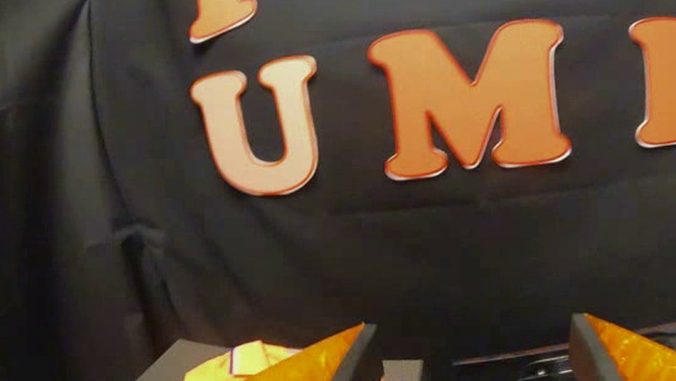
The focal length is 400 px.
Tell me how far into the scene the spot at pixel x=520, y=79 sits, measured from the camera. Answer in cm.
65.2
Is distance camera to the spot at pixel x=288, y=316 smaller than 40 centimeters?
No
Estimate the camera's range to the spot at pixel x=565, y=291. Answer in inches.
29.3
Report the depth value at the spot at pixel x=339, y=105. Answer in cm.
76.4
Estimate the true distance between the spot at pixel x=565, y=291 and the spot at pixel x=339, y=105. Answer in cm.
66.4
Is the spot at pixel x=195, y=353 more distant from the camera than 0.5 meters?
Yes
